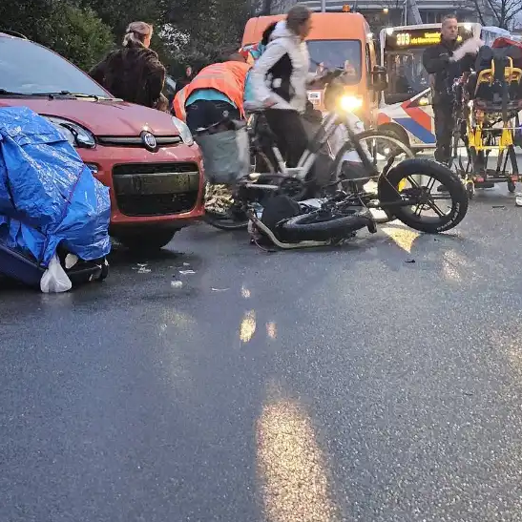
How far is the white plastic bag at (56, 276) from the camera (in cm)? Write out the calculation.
Endpoints: (55, 254), (55, 293)
Physical span ≈ 24.4 cm
Apparent span = 293 - 254 = 39 px
Focal length ≈ 1230 px
Depth = focal length · physical span / apparent span = 1230 · 24.4 / 39 = 769.5 cm
